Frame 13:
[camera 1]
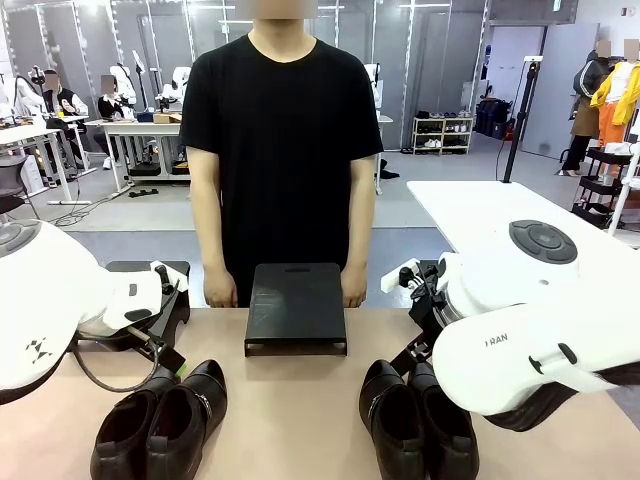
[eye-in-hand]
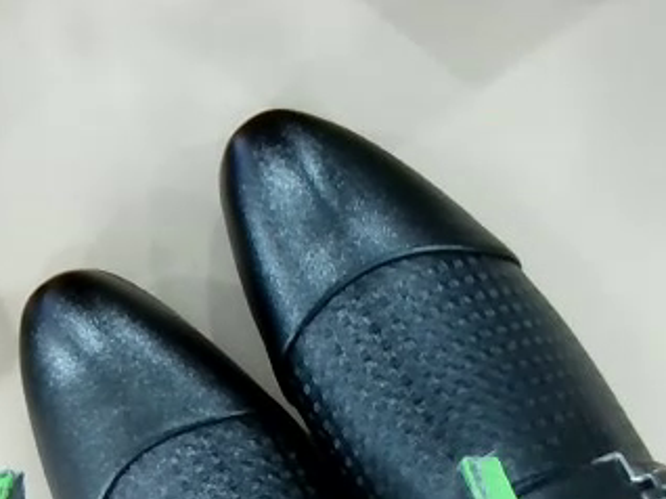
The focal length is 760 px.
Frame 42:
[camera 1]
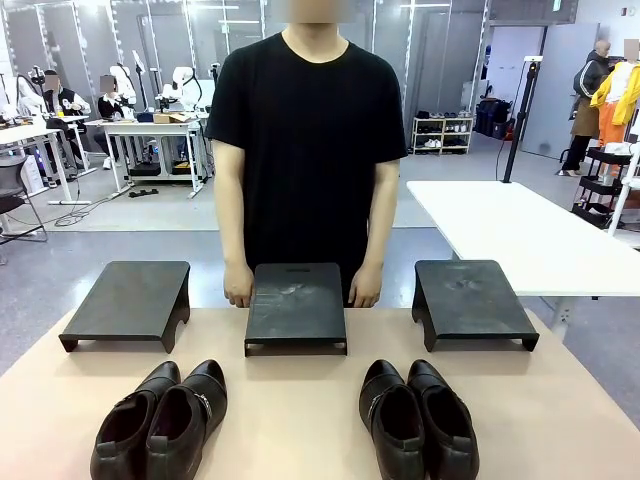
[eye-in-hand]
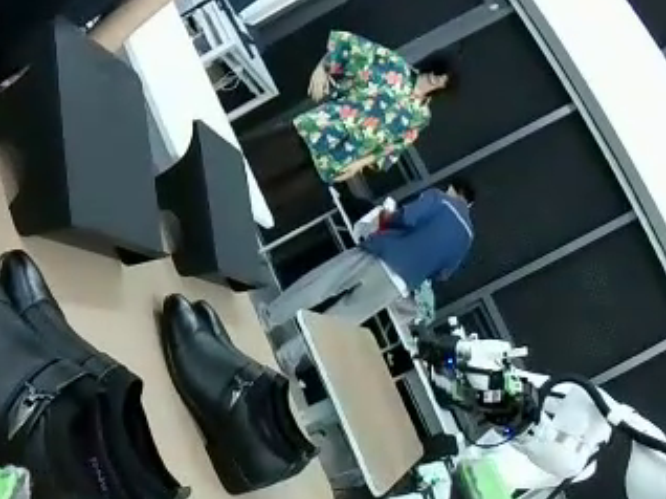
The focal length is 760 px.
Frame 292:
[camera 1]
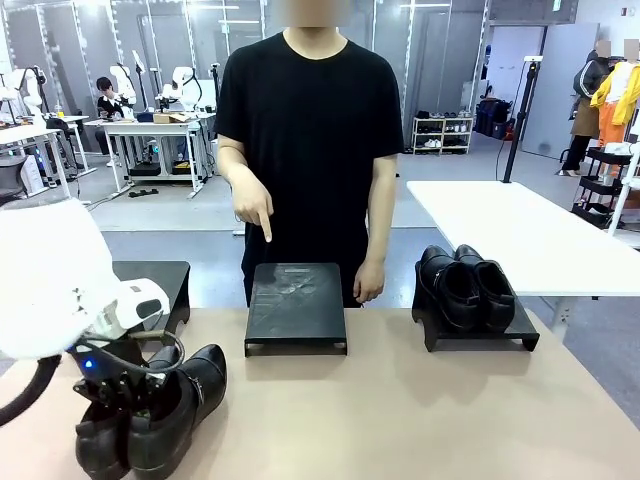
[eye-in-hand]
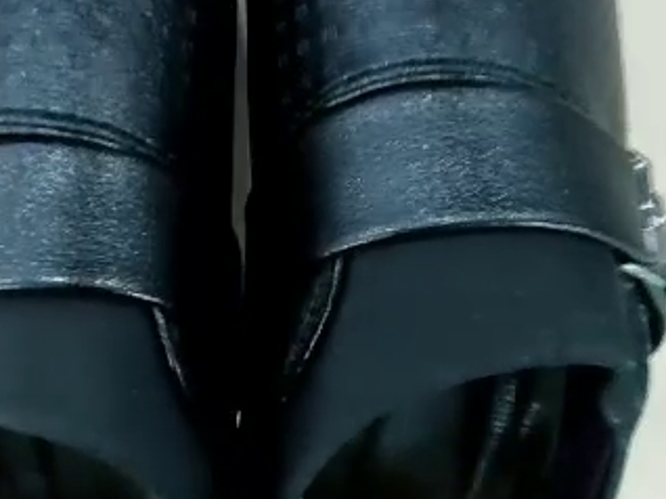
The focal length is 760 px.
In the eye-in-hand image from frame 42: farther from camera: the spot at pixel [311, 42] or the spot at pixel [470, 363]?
spot at pixel [311, 42]
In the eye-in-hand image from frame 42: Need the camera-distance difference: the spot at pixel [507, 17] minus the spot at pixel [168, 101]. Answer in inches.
151.7
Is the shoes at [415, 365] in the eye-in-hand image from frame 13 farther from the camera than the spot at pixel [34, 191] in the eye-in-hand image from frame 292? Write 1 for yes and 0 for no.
1
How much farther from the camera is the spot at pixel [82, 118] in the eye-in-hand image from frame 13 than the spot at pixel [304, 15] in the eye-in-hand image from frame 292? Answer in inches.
5.7
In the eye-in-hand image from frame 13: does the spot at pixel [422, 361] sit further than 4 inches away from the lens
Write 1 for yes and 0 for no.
1
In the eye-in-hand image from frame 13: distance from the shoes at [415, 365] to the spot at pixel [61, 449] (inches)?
4.2
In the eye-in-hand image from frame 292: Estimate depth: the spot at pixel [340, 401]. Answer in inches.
3.9
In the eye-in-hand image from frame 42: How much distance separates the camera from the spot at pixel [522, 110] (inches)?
207.8
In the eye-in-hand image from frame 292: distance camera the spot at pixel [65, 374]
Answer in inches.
3.5
